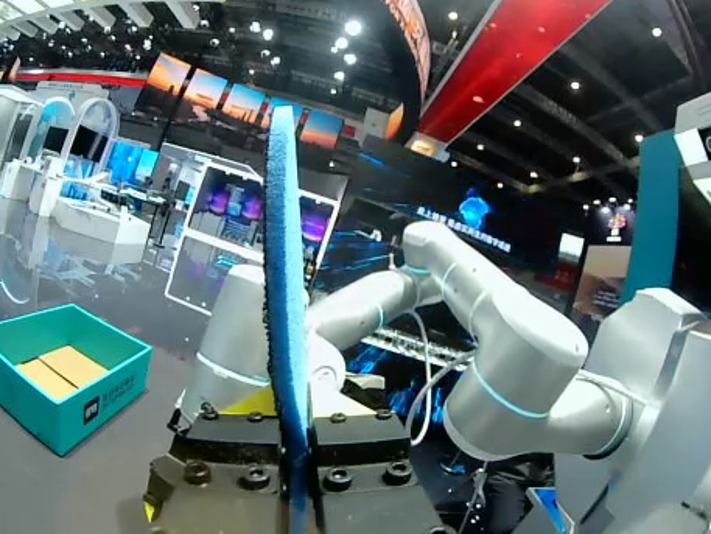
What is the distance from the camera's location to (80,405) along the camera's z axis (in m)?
0.403

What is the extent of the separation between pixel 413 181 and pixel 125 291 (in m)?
3.466

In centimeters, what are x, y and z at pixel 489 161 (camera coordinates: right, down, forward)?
(312.2, -237.3, 685.0)

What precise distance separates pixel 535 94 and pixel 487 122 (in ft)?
4.566

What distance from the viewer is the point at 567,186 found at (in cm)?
629.2

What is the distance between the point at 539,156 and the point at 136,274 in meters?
7.973

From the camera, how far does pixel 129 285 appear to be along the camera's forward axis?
350.0 centimetres

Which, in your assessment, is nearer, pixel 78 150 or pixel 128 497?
pixel 128 497

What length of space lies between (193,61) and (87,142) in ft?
10.669

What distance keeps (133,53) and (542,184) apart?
10.242 metres

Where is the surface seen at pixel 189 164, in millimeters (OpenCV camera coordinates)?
(-3347, -2114, 5870)

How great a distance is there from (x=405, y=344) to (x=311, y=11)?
5.214 metres

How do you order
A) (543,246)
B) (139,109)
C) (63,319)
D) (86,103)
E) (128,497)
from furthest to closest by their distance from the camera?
(139,109)
(86,103)
(543,246)
(63,319)
(128,497)

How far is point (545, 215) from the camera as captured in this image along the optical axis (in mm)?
2447

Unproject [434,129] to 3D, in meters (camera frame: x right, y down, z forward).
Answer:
(1.580, -2.592, 5.821)

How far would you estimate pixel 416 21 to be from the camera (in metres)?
3.792

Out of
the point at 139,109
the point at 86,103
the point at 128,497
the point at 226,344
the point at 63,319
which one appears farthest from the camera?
the point at 139,109

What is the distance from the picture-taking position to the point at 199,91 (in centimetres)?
584.2

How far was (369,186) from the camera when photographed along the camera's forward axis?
2.297 metres

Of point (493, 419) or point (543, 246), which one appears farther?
point (543, 246)

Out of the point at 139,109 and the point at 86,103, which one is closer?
the point at 86,103

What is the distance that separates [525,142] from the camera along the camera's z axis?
6.006 meters

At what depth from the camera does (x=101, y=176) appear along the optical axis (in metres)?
4.317
